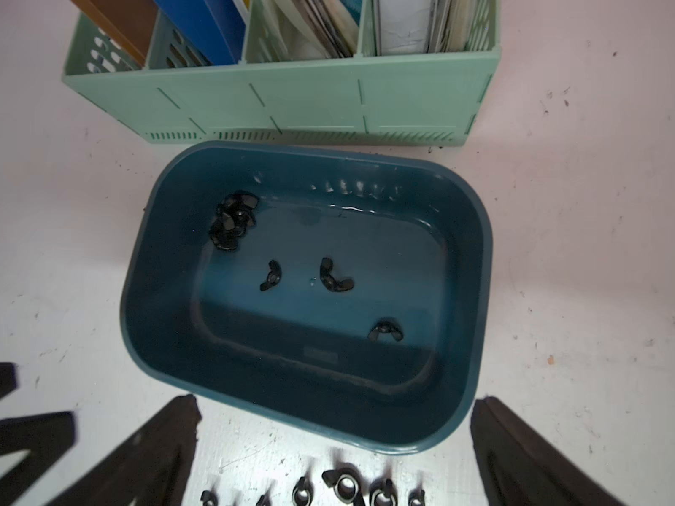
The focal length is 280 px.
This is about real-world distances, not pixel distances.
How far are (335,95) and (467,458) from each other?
0.880 ft

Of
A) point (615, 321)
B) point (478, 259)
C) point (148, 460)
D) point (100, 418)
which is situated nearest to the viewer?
point (148, 460)

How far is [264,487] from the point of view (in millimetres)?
230

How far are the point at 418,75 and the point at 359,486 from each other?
0.28m

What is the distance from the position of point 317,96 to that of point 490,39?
11.7 cm

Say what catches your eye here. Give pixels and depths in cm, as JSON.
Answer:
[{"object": "storage box", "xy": [485, 279], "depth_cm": 16.3}, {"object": "file holder", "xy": [301, 105], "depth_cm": 22.8}]

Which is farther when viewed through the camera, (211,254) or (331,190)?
(211,254)

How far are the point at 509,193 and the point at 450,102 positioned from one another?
0.09 metres

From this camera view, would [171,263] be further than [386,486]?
Yes

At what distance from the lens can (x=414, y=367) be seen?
0.724 feet

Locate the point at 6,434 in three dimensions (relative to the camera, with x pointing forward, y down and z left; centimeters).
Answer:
(11.6, 6.9, 13.5)

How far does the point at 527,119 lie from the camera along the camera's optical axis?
24.0cm

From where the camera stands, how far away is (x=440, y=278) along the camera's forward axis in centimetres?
22.9

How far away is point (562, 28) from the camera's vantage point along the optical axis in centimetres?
24.9

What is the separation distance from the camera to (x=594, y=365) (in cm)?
20.1

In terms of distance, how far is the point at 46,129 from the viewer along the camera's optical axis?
1.156 ft

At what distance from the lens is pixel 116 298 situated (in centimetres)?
28.9

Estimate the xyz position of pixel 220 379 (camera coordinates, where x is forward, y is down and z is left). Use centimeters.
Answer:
(20.2, 8.3, 8.3)
